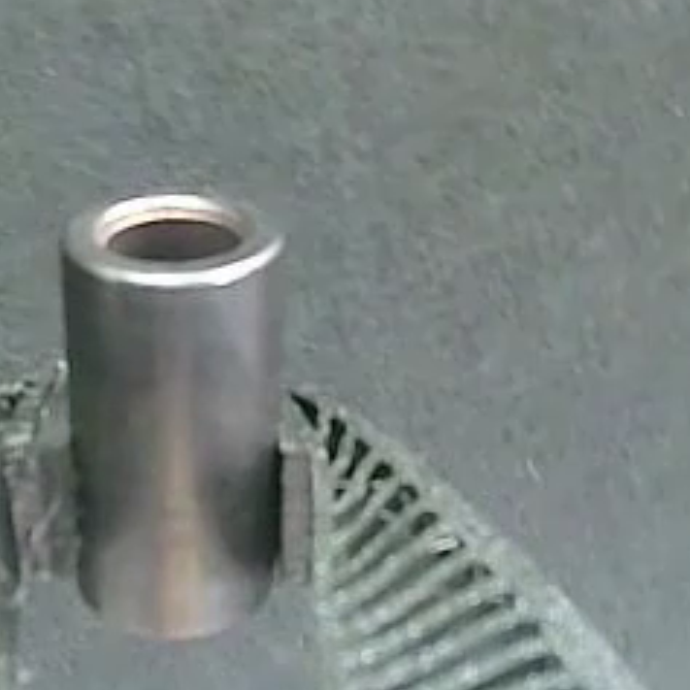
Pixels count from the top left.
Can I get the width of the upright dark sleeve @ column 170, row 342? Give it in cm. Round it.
Best guess: 2 cm.
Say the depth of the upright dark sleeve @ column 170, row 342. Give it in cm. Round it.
Roughly 11 cm.
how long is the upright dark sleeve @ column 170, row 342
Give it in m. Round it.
Around 0.04 m, longest side.
